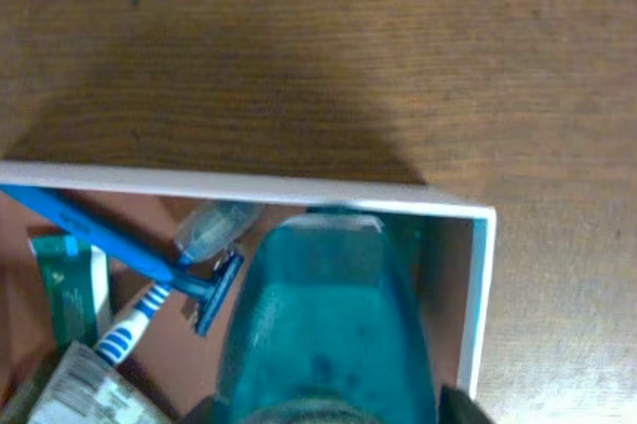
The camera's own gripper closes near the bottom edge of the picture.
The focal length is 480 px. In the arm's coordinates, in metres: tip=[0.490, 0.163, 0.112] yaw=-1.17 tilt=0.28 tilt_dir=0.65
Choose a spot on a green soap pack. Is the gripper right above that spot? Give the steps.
Green soap pack: at (73, 260)
Going straight down, the gripper lands at: (330, 282)
Error right in the picture ≈ -0.113 m
Error up in the picture ≈ 0.009 m
Picture right, in the arm's axes = (cos(yaw), sin(yaw)) = (cos(-1.17), sin(-1.17)) = (0.390, -0.921)
Picture up, in the arm's axes = (-sin(yaw), cos(yaw)) = (0.921, 0.390)
Move = error right × picture right + error up × picture up = -0.113 × (0.390, -0.921) + 0.009 × (0.921, 0.390) = (-0.036, 0.108) m
Target = tip + move = (0.490, 0.163) + (-0.036, 0.108) = (0.454, 0.271) m
Length of the move = √((-0.036)² + 0.108²) = 0.114 m
Lined up (within 0.02 m)? 0.114 ≥ 0.02, so no
